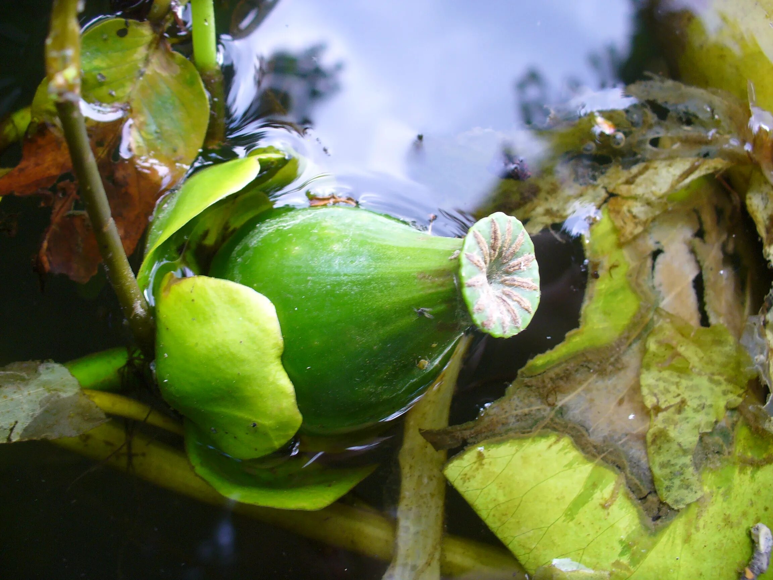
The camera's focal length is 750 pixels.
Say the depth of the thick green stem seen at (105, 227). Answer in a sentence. Relative to the camera, the thick green stem seen at (105, 227) sits at a depth of 6.6cm.
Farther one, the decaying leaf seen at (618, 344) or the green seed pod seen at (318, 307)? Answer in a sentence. Of the decaying leaf seen at (618, 344) and the green seed pod seen at (318, 307), the one with the larger depth is the decaying leaf.
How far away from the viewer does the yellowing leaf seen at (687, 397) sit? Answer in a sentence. In camera coordinates, the yellowing leaf seen at (687, 397) has a depth of 9.1cm.
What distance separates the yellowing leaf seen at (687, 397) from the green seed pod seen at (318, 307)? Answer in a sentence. The vector from the yellowing leaf seen at (687, 397) to the green seed pod seen at (318, 307) has a length of 4.9cm.
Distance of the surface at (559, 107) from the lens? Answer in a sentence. The distance between the camera and the surface at (559, 107) comes out to 10.4cm.
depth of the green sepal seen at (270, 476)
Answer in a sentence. The scene depth at the green sepal seen at (270, 476) is 8.5cm.
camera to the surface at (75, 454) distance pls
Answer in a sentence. The depth of the surface at (75, 454) is 9.2cm.
